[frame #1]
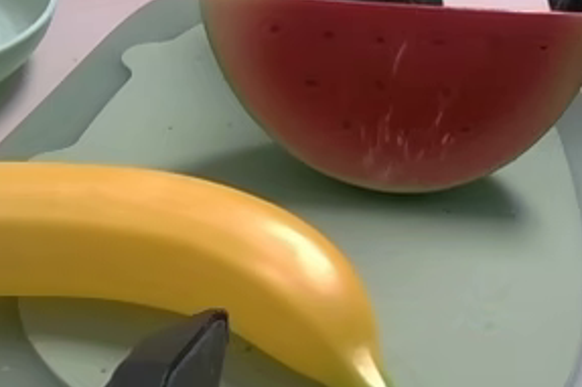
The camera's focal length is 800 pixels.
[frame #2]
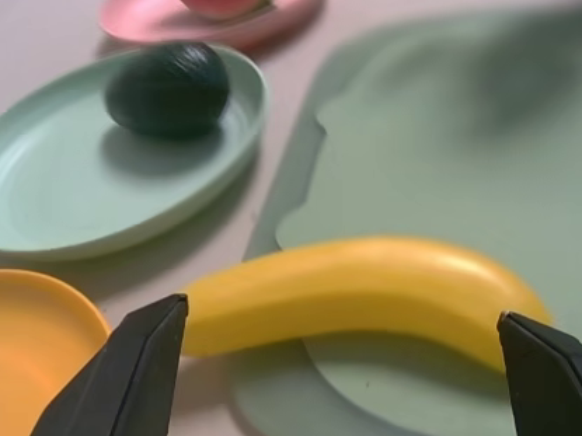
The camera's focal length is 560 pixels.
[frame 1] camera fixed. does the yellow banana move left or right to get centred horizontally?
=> Right
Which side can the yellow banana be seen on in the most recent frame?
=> Right
